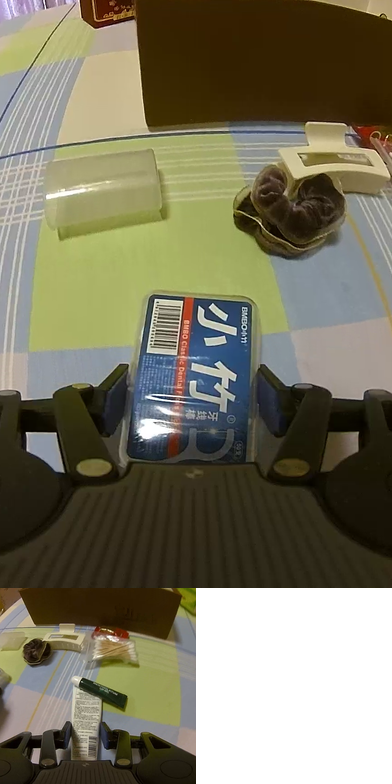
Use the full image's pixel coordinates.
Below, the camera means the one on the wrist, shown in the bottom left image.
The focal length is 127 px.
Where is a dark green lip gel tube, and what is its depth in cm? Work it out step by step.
Position in the image: (100, 692)
Edges: (71, 679), (126, 703)
Apparent size = sqrt((126 - 71)**2 + (703 - 679)**2) = 60 px
Physical size ~ 8.0 cm
Distance from the camera = focal length * physical size / apparent size = 127 * 8.0 / 60 = 16.9 cm
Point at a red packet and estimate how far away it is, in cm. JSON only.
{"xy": [110, 632], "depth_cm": 21.0}
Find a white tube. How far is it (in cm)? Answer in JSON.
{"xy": [86, 720], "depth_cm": 13.7}
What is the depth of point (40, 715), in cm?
18.1
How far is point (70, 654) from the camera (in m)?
0.226
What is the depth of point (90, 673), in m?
0.201
